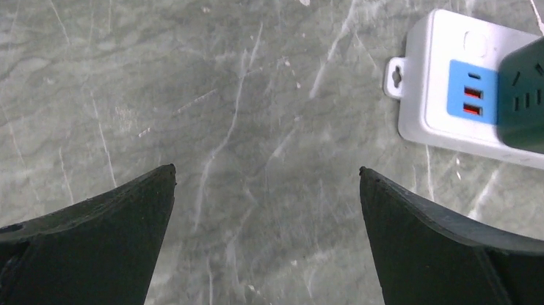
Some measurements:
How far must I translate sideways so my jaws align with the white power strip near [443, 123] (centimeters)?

It's 9.8 centimeters to the right.

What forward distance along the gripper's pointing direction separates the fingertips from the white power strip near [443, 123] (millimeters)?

37 millimeters in the pointing direction.

